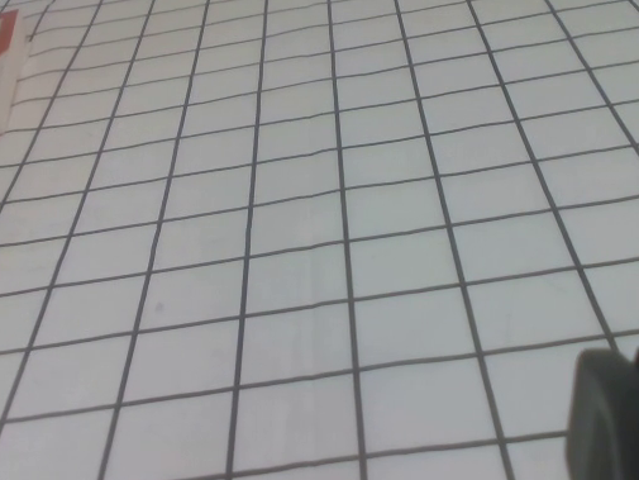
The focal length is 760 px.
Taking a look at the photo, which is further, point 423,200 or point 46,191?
point 46,191

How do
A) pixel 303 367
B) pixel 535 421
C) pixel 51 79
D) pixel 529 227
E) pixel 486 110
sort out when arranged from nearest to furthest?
pixel 535 421 < pixel 303 367 < pixel 529 227 < pixel 486 110 < pixel 51 79

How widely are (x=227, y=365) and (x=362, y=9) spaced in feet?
1.055

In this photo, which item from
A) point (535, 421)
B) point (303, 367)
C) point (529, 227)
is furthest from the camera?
point (529, 227)

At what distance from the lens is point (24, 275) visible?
383mm

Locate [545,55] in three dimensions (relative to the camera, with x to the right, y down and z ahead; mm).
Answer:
(132, -108, 448)

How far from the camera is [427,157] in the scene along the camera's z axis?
1.293 feet

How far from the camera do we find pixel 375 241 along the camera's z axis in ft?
1.155

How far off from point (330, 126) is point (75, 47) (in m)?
0.250

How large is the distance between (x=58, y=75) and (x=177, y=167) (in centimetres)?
17.7

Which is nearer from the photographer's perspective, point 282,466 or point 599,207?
point 282,466

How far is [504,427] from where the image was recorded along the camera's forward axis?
260mm

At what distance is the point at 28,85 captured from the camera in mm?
549

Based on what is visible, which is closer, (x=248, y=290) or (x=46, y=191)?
(x=248, y=290)

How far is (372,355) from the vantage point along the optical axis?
0.299 metres

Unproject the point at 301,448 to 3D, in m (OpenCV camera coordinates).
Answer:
(-0.006, 0.075, 0.272)

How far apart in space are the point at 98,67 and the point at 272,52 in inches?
5.04

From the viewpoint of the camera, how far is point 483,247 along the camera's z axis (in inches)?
13.15

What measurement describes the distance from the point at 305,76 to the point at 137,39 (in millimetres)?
158

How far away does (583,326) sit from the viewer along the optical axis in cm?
28.8

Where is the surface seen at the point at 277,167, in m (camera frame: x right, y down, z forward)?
(-0.023, -0.039, 0.414)

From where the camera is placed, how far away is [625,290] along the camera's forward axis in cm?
29.9

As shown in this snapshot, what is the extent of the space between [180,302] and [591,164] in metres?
0.204
